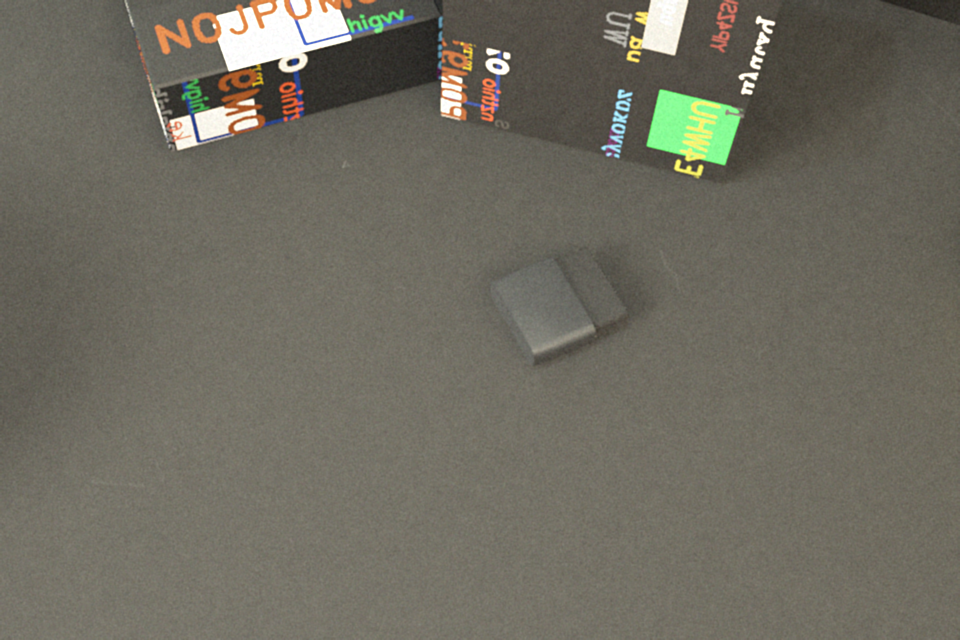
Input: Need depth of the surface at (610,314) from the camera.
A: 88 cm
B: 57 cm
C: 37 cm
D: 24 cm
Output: C
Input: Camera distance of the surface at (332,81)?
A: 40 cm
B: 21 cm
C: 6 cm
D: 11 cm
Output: A
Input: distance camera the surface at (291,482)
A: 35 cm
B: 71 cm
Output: A
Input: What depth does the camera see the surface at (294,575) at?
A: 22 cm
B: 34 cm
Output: B
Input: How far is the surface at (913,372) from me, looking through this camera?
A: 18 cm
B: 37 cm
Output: B
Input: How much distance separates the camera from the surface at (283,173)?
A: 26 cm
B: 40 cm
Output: B
